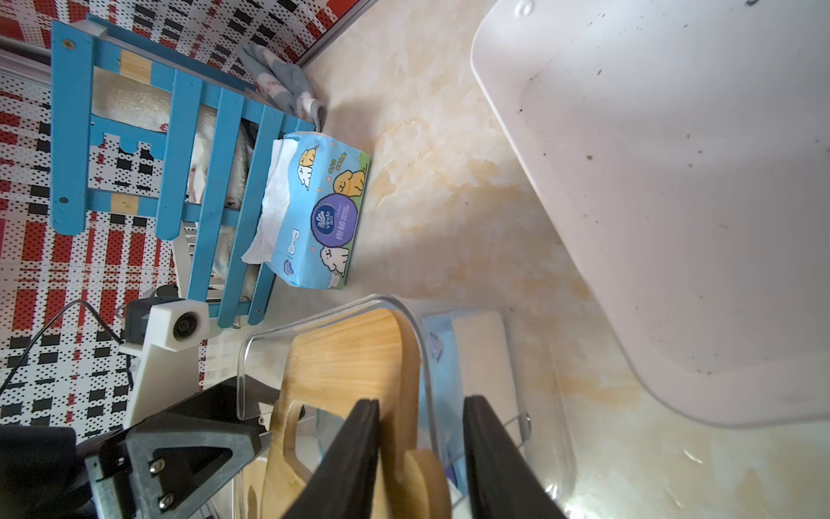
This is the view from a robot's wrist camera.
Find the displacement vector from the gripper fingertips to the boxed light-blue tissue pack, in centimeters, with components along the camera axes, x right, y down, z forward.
(-9.7, -9.7, 17.1)
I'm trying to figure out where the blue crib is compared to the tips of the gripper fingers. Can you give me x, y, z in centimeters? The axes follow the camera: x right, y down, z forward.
(-26.3, -20.7, 13.7)
